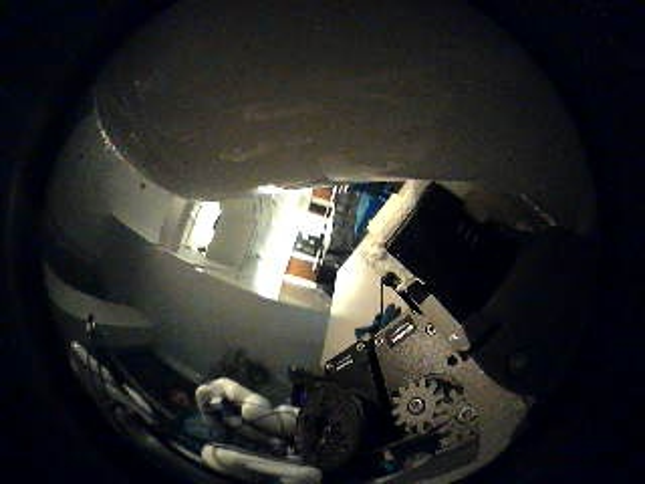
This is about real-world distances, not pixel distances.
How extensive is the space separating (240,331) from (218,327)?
1.274ft

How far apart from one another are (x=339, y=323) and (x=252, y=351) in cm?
189.1

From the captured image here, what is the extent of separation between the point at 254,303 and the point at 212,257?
2935 millimetres

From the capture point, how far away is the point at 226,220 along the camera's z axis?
159.62 inches

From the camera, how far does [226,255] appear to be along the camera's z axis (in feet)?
13.064

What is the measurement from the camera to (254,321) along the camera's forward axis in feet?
6.536

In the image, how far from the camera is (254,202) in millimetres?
4089

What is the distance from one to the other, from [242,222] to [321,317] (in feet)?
11.146

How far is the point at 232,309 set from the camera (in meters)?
2.000

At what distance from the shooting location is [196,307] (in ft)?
6.272

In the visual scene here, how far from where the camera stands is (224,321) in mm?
1924

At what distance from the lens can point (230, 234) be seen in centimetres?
403.2

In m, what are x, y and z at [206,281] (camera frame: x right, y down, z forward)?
(-1.874, 0.711, 2.068)

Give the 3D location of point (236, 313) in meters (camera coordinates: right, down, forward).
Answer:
(-1.288, 1.155, 1.991)

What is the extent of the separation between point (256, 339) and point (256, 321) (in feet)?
0.949

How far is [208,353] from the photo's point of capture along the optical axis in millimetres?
1700

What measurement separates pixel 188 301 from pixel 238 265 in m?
2.082

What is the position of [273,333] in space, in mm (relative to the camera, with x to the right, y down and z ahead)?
(-714, 1421, 1970)
